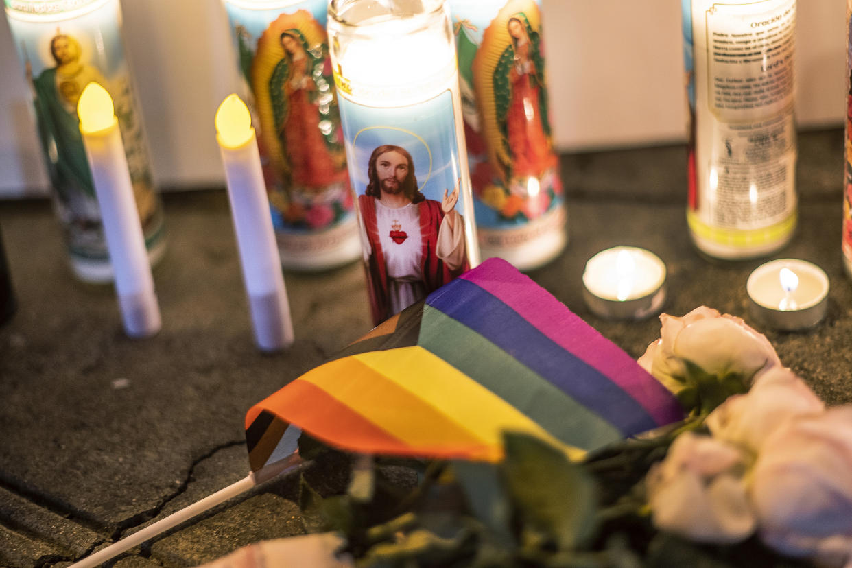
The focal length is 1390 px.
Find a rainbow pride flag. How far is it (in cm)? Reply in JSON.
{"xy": [467, 381], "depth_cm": 66.2}
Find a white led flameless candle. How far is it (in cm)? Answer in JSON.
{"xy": [118, 212], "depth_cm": 81.6}
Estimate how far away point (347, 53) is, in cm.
72.8
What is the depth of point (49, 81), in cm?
83.7
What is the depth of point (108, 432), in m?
0.80
